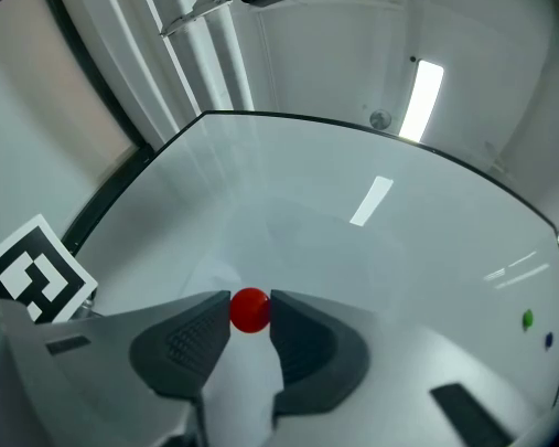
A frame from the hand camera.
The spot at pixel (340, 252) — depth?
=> 0.194 m
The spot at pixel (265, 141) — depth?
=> 0.311 m
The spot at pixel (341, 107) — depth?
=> 1.338 m
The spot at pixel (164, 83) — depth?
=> 0.557 m
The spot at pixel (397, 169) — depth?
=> 0.251 m
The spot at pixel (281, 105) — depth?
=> 1.475 m
